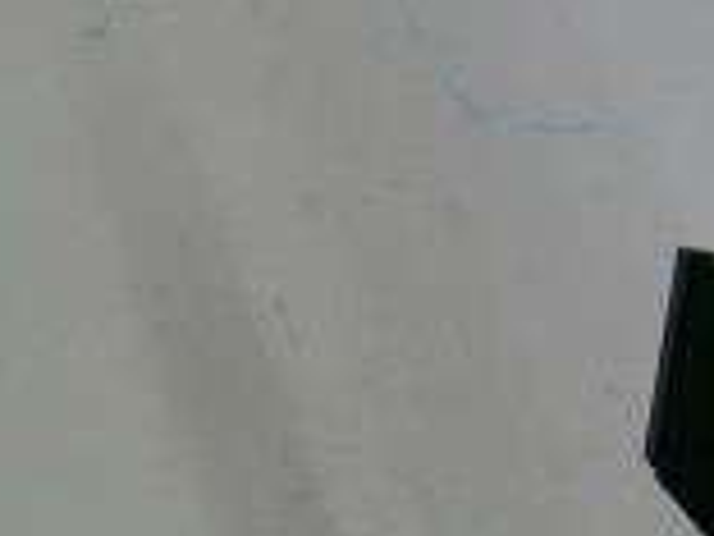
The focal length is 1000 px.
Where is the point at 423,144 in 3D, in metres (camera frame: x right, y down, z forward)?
(0.016, -0.031, 0.260)

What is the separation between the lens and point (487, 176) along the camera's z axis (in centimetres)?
26.1

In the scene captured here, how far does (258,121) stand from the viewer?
0.829 feet

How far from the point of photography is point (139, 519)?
232 millimetres

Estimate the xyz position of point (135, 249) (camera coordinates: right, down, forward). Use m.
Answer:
(-0.055, -0.005, 0.242)

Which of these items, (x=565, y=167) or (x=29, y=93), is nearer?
(x=29, y=93)

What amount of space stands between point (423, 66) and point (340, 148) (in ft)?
0.102

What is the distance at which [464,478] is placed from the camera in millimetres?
248

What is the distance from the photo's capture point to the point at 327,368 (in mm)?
246

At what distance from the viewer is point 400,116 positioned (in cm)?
26.0

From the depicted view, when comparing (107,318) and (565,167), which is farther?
(565,167)

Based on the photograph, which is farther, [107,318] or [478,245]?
[478,245]

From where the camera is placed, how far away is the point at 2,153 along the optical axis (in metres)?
0.239

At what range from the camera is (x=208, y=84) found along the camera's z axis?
0.827 ft

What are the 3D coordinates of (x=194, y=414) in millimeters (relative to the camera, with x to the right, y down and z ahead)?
(-39, 35, 238)

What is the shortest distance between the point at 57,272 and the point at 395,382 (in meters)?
0.087

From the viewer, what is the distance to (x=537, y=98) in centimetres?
26.7

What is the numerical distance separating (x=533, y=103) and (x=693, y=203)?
0.047 m

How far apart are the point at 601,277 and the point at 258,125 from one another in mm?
93

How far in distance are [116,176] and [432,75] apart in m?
0.085

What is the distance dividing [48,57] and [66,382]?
83 millimetres
